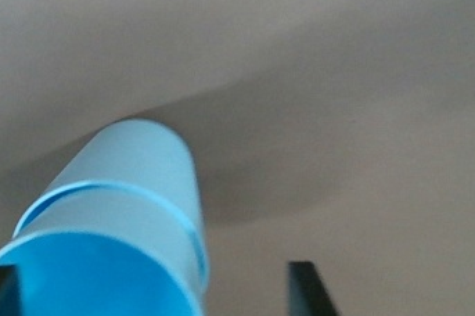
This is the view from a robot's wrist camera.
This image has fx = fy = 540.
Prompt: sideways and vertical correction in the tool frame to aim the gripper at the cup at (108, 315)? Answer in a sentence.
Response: Move 1.9 cm to the left and 2.8 cm down.

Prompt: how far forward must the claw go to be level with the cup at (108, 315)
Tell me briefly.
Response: Around 2.6 cm to go.

